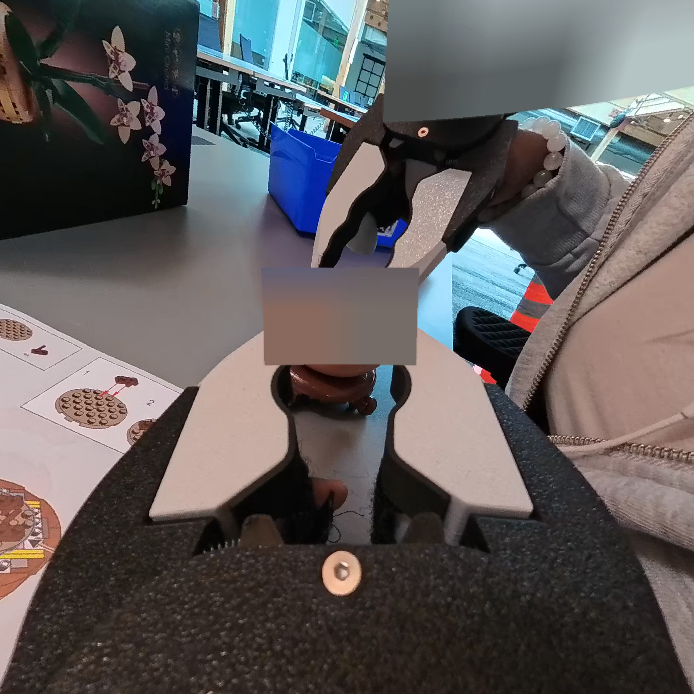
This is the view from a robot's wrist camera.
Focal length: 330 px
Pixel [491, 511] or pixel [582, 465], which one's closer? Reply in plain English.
Between pixel [582, 465] and pixel [491, 511], the one closer to the camera is pixel [491, 511].

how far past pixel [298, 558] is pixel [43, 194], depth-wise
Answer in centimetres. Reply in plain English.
Measured from the camera, pixel [43, 194] sits behind pixel [298, 558] by 20.3 centimeters.

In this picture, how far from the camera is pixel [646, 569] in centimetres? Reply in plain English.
In camera coordinates, pixel [646, 569] has a depth of 12.1 centimeters.

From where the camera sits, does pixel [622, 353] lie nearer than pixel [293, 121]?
yep

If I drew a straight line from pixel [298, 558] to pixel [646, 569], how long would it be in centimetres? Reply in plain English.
Measured point to point, pixel [298, 558] and pixel [646, 569] are 14.5 centimeters apart.

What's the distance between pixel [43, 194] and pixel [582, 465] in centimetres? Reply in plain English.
The direct distance between pixel [43, 194] and pixel [582, 465] works out to 40.0 centimeters.

